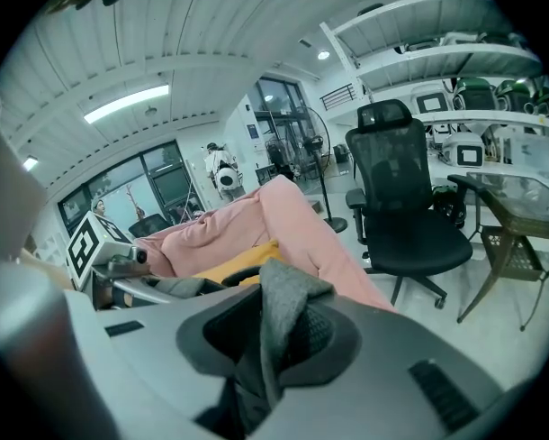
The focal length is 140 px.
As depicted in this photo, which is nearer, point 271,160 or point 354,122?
point 271,160

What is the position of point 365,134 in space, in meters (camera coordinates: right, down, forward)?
(0.572, -0.527, 0.671)

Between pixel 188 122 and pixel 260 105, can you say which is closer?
pixel 188 122

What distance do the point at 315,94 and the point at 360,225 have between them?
7.90 m

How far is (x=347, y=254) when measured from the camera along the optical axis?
307 mm

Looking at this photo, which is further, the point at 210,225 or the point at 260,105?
the point at 260,105

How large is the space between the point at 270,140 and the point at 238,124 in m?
1.29

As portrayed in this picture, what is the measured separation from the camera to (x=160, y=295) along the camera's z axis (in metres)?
0.11

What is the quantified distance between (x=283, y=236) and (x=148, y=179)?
381.3 centimetres

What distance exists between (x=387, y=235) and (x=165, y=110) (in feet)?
12.51

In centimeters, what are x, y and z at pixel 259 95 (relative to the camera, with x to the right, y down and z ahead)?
(-51.0, -443.8, 378.6)

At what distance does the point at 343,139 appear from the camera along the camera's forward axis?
6.64 meters

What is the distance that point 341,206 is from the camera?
1928 mm

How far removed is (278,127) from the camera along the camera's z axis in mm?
4447

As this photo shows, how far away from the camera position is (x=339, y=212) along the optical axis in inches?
77.37

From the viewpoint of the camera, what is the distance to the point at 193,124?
2.60m

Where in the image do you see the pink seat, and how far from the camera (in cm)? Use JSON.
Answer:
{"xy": [252, 218], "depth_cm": 44.6}

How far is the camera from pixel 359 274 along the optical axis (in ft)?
0.91
